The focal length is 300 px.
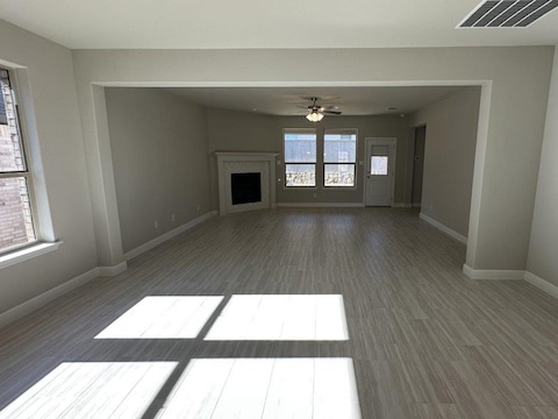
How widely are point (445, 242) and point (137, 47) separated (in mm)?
5362

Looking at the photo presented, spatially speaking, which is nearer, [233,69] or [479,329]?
[479,329]

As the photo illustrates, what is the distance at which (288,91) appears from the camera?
535cm

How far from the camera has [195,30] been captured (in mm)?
3068

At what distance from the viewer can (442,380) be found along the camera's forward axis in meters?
1.95

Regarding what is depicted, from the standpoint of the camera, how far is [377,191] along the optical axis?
8.86 metres

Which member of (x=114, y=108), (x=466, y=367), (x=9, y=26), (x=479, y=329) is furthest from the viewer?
(x=114, y=108)

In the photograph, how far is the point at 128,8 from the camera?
8.77ft

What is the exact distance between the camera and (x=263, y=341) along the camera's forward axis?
2553mm

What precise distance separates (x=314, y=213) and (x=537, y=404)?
656 centimetres

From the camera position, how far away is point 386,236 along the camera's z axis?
222 inches

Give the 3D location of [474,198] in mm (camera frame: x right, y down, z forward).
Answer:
(2465, -138, 3534)

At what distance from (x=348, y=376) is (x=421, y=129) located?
803cm

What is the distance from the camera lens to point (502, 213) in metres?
3.37

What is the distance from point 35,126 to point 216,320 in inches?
103

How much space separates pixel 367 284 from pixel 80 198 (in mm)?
3524

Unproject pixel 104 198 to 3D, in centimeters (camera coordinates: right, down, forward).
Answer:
(-211, -13, 405)

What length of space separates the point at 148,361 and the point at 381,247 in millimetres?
3770

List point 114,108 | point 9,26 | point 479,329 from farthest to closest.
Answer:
point 114,108, point 9,26, point 479,329

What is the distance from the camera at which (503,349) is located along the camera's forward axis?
2.20m

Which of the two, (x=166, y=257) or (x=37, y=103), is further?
(x=166, y=257)

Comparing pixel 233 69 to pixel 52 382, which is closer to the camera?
pixel 52 382

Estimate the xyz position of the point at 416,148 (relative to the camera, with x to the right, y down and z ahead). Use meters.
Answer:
(4.06, -1.78, 8.45)
